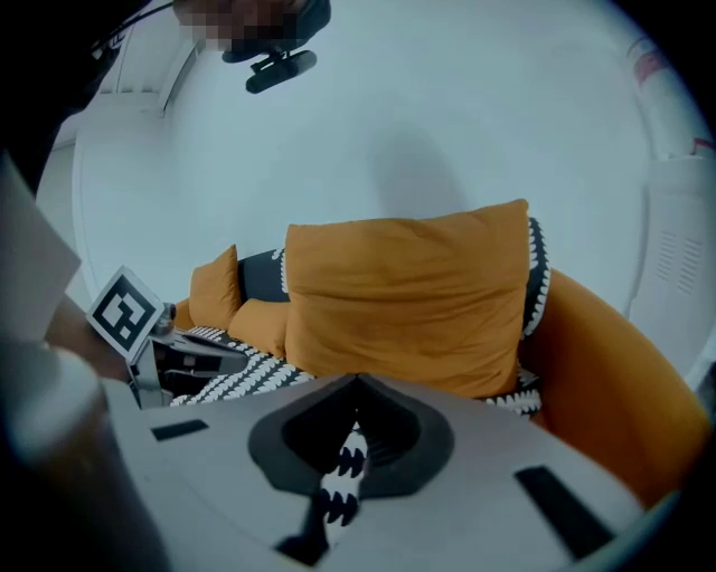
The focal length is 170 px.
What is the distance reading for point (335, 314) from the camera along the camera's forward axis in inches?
14.17

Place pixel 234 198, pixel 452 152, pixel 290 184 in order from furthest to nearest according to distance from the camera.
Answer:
pixel 234 198, pixel 290 184, pixel 452 152

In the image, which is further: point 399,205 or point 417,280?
point 399,205

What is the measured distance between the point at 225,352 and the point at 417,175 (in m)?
0.56

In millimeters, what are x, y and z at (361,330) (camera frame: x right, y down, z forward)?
(2, 83, 333)

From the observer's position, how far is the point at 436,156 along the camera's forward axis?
1.205 ft

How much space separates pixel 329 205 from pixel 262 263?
1.242ft

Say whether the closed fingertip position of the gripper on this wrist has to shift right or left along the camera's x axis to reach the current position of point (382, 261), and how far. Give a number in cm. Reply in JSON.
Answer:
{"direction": "right", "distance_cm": 4.8}

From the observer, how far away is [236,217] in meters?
0.73

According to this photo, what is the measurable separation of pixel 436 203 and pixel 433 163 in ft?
0.37

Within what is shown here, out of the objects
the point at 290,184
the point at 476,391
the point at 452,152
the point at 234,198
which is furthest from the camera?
the point at 234,198

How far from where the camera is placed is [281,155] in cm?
52.6

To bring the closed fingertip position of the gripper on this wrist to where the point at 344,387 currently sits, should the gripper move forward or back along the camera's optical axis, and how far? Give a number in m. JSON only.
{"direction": "back", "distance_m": 0.020}

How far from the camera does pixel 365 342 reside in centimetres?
32.8

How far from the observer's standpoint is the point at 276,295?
2.127 feet

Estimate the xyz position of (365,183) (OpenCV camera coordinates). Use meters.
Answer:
(0.014, -0.320, 0.465)

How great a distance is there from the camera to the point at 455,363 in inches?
10.52

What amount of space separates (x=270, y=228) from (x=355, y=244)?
520 mm

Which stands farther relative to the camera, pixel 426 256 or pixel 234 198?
pixel 234 198

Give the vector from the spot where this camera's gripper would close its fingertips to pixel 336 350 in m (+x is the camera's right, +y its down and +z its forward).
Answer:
(-0.046, 0.080, 0.244)

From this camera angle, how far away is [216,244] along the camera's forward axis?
87.0 cm

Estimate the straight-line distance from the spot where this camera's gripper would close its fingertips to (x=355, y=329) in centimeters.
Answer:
23.3

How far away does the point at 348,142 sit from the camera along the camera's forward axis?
43.2cm

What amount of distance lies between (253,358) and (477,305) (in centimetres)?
58.7

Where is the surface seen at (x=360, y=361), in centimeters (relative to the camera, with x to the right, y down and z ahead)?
(0.0, 14.9, 33.1)

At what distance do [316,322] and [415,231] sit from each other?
11.36 inches

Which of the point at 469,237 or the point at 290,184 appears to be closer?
the point at 469,237
